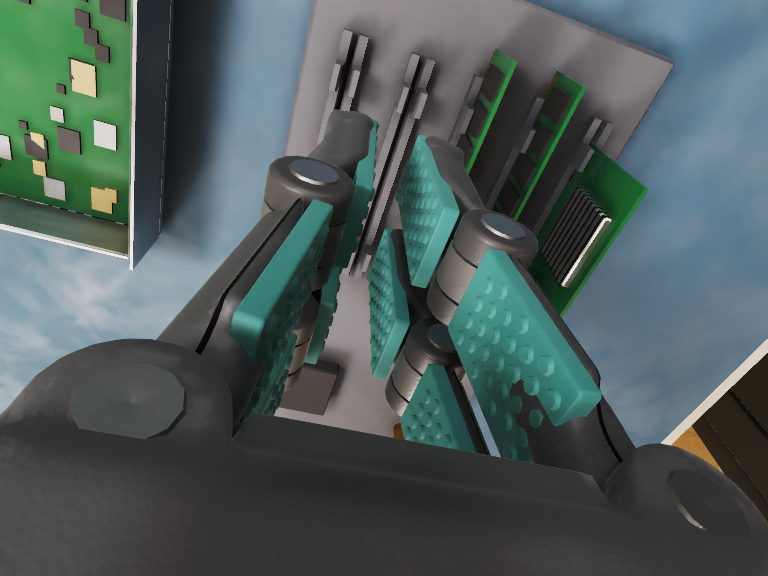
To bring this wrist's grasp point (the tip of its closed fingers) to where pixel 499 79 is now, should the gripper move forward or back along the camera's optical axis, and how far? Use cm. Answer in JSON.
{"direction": "forward", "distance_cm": 4.4}

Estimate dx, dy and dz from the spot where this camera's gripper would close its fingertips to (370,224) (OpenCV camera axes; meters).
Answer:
(-0.004, -0.017, 0.103)

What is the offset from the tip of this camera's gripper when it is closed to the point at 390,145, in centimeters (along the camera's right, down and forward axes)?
(0.6, -4.9, 8.0)

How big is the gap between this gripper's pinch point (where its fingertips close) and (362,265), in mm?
105

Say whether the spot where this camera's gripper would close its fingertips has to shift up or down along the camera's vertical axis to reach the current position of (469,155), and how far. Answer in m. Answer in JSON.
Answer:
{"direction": "up", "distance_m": 0.038}

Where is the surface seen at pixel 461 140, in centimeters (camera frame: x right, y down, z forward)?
(3.3, -6.3, 20.2)

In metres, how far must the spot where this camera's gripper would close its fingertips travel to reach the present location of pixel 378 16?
0.108

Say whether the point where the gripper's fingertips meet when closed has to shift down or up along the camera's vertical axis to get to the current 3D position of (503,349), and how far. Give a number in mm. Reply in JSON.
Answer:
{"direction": "down", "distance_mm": 24}

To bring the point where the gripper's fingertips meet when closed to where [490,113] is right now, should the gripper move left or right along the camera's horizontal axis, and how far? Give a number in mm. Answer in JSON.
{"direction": "right", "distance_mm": 43}

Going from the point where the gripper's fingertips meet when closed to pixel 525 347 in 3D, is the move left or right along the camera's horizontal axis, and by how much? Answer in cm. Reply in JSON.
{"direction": "right", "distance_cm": 2.4}

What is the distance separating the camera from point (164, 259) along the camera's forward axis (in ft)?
0.830

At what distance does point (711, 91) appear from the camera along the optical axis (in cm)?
20.8

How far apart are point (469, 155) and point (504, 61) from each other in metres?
0.036

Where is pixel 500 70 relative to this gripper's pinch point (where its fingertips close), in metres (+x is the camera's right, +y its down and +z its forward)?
(0.047, -0.067, 0.049)

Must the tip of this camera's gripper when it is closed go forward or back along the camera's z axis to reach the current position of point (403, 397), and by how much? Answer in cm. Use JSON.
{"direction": "back", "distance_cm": 1.7}

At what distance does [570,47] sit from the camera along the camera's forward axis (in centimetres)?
19.1

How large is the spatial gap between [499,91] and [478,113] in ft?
0.052

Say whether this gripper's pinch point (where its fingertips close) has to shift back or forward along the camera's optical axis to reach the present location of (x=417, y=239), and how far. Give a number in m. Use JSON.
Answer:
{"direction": "back", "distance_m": 0.024}

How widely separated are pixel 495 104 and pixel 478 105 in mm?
17

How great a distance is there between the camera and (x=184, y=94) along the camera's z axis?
20.5cm
